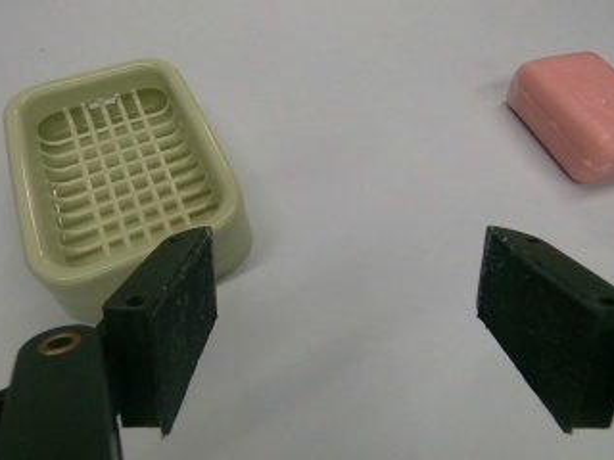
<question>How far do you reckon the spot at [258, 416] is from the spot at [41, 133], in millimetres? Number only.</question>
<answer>172</answer>
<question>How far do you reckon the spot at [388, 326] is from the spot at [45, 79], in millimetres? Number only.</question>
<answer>250</answer>
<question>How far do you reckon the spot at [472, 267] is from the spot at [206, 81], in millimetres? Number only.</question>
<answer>189</answer>
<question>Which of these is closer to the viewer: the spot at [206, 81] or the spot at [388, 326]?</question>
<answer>spot at [388, 326]</answer>
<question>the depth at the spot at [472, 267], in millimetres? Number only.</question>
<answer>191</answer>
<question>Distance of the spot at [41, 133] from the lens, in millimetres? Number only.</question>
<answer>204</answer>
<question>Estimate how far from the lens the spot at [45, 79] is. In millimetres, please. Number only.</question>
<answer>253</answer>
